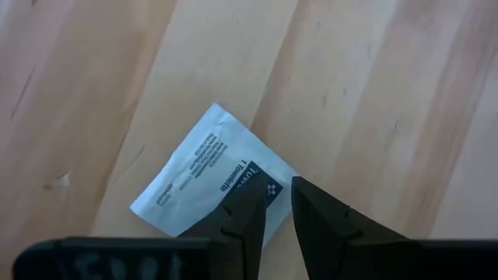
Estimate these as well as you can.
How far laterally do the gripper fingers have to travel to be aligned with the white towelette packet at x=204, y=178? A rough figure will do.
Left 3 cm
